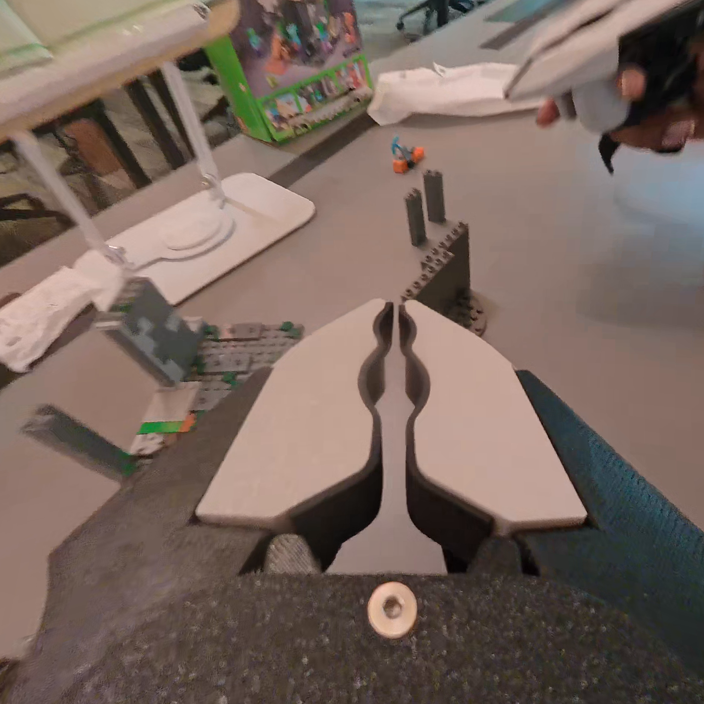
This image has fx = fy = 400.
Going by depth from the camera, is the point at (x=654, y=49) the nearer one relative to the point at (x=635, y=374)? yes
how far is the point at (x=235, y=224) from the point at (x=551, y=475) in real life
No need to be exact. 44cm
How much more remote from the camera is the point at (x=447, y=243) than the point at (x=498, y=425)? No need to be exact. 18cm
